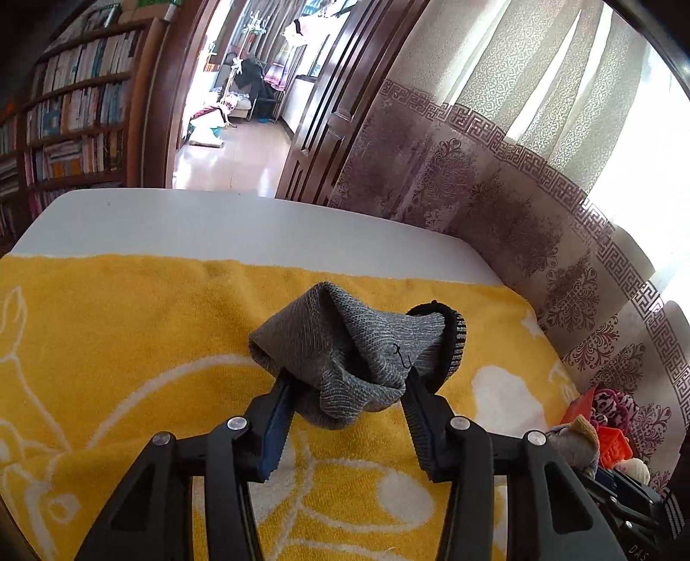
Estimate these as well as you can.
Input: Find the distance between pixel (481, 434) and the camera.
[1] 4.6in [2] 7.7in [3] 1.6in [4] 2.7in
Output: 4
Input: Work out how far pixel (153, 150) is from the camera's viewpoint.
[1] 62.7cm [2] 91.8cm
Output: 2
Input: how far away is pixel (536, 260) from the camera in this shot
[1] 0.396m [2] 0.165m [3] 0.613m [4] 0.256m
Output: 1
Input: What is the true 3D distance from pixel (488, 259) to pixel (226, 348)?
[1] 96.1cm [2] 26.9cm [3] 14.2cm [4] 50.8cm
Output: 4
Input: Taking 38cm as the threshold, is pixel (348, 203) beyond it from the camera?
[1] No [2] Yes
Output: 2
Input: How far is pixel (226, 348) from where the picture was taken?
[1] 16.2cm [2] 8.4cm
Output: 1
